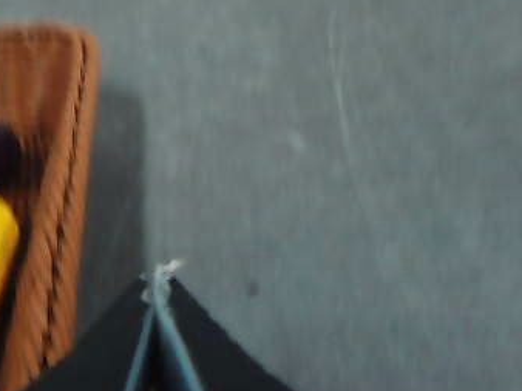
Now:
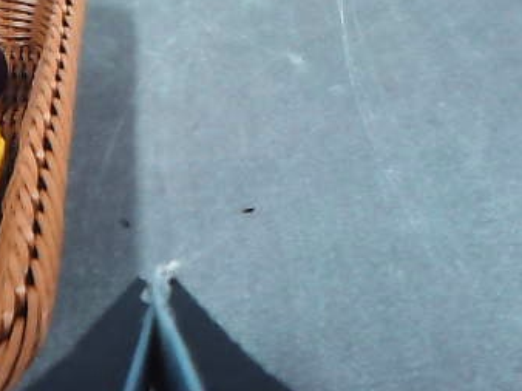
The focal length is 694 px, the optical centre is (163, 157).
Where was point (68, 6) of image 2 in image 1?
[80, 94]
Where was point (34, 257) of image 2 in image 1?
[48, 344]
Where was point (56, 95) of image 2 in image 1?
[68, 182]
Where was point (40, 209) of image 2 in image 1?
[54, 296]
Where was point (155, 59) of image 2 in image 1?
[161, 141]
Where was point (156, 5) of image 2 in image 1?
[163, 89]
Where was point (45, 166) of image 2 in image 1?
[58, 252]
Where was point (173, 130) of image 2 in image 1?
[179, 211]
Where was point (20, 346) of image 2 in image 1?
out of view
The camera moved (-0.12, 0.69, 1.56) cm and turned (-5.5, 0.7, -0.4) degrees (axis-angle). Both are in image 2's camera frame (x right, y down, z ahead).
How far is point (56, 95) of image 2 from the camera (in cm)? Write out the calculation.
In image 1: (68, 182)
Lens distortion: small
Corrected for the turn = (68, 182) rotated by (5.5, -0.7, 0.4) degrees = (59, 115)
Shift in y = 115 - 95 = 20 px
Pixels from centre = 115 - 157 = -42 px
Depth = (focal length × move down - pixels from centre × move ahead) / shift = (694 × 0.69 - (-42) × 1.56) / 20 = (478.86 - (-65.52)) / 20 = 544.38 / 20 = 27.2 cm
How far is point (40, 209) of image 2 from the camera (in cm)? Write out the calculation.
In image 1: (54, 296)
Lens distortion: small
Corrected for the turn = (54, 296) rotated by (5.5, -0.7, 0.4) degrees = (46, 227)
Shift in y = 227 - 209 = 18 px
Pixels from centre = 227 - 157 = 70 px
Depth = (focal length × move down - pixels from centre × move ahead) / shift = (694 × 0.69 - 70 × 1.56) / 18 = (478.86 - 109.2) / 18 = 369.66 / 18 = 20.5 cm
